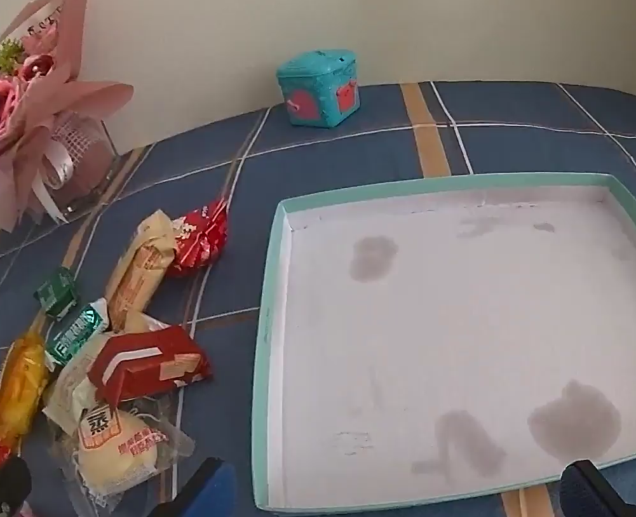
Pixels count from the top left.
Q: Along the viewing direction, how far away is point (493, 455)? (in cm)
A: approx. 16.7 centimeters
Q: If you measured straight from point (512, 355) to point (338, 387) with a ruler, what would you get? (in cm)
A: approx. 10.6 centimeters
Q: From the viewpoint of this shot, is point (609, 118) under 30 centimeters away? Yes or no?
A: no
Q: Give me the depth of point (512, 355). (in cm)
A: approx. 20.4 centimeters
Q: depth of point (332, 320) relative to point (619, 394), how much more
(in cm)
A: approx. 8.7 centimeters
